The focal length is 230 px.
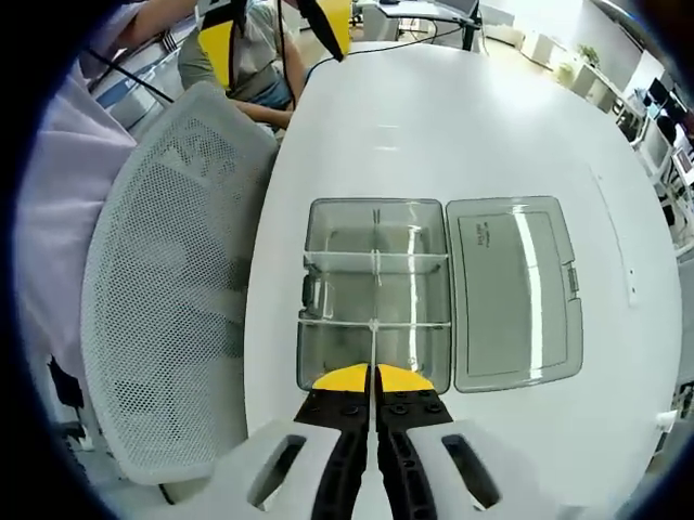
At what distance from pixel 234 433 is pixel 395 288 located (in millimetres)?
244

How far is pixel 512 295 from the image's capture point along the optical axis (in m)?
0.15

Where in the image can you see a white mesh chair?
(174, 283)

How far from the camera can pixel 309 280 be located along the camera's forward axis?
0.610 ft

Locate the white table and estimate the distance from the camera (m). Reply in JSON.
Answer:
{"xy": [433, 131], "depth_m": 0.277}

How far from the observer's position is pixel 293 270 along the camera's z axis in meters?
0.23

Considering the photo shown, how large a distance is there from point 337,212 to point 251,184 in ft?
0.49

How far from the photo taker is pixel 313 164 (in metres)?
0.27

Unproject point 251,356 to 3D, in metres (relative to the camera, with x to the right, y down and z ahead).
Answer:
(-0.115, 0.097, 0.201)

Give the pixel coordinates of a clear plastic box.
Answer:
(336,287)

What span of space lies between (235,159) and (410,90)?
313mm

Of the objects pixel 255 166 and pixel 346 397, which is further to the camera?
pixel 255 166

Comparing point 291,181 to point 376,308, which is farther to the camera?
point 291,181

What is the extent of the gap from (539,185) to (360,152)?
0.855ft

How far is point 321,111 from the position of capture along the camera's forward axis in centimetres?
30.7

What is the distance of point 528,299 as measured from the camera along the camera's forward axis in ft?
0.48

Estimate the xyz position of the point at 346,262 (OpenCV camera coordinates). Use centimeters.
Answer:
(-1.4, 0.0, 19.2)

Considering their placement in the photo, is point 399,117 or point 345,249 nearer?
point 345,249

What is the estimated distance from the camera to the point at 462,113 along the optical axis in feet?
0.96

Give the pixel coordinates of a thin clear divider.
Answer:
(373, 345)

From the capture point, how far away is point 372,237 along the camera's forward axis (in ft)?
0.75
